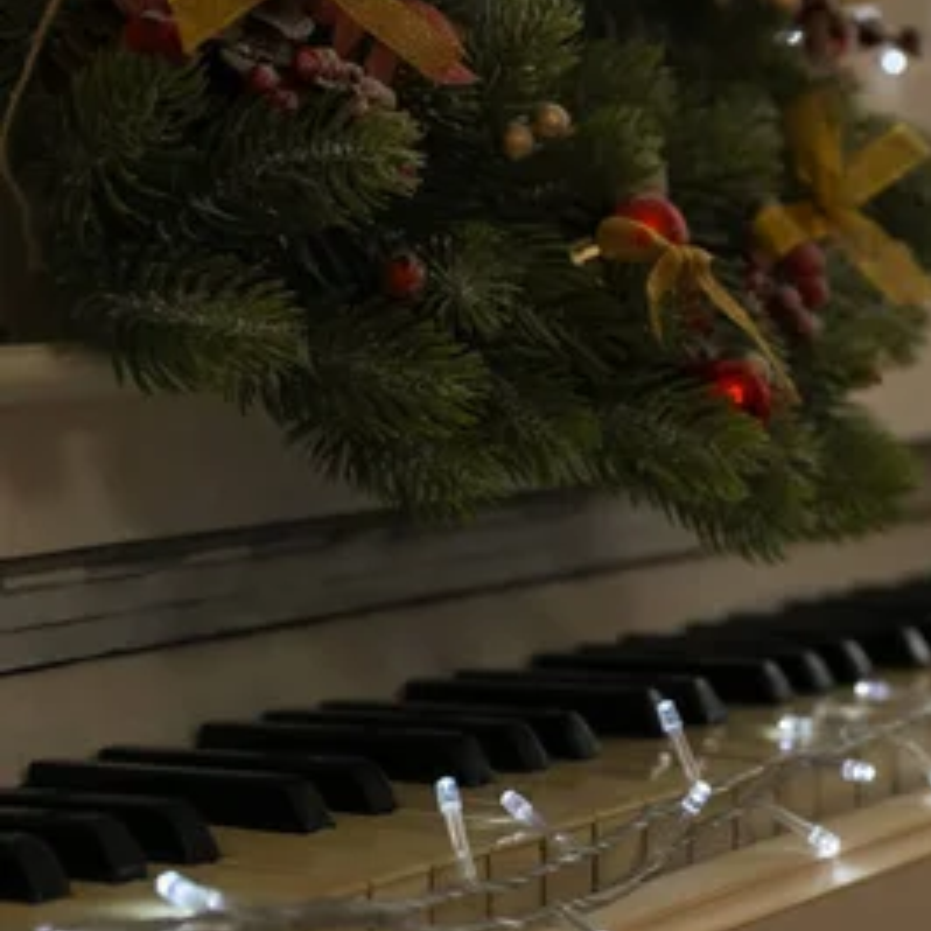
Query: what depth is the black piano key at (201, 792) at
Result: About 113.6 cm.
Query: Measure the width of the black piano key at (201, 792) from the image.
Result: About 1.0 cm.
